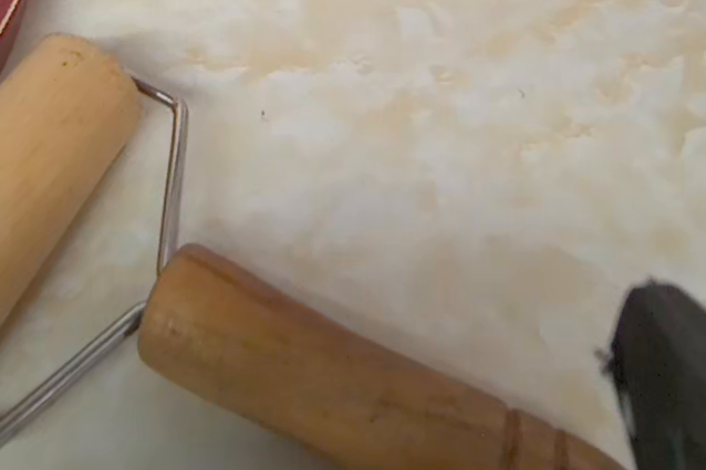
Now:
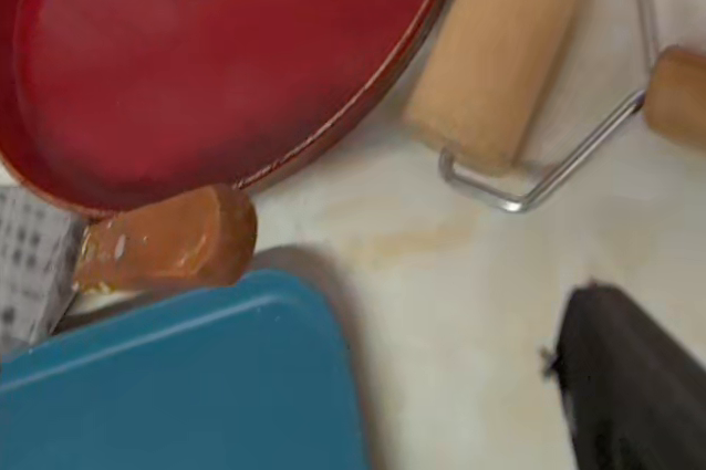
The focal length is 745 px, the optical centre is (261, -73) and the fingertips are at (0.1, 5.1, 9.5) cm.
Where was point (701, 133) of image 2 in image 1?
[198, 365]
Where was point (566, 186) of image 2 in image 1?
[11, 444]
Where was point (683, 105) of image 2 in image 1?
[184, 326]
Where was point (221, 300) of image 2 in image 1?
out of view
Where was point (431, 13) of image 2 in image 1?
out of view
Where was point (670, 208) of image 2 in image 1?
out of view
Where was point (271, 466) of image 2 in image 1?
out of view
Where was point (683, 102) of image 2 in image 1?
[185, 321]
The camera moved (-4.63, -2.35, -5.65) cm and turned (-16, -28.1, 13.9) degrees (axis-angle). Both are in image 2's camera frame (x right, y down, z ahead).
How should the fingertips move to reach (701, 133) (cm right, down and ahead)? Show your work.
In image 1: (198, 365)
Lens distortion: small, but non-square pixels can throw off triangulation
Depth ≈ 22.6 cm
Right of the camera ≈ 13.3 cm
Down from the camera ≈ 5.8 cm
From the fingertips = (right, down, depth) − fingertips = (13.3, 5.8, 22.6) − (0.1, 5.1, 9.5) = (13.2, 0.7, 13.1) cm
Would closing now pinch that exact spot? no
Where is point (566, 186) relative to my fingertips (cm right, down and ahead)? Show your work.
In image 1: (11, 444)
Lens distortion: small, but non-square pixels can throw off triangulation
Depth ≈ 26.1 cm
Right of the camera ≈ 10.7 cm
Down from the camera ≈ 8.5 cm
From the fingertips = (right, down, depth) − fingertips = (10.7, 8.5, 26.1) − (0.1, 5.1, 9.5) = (10.6, 3.4, 16.6) cm
Would closing now pinch that exact spot? no
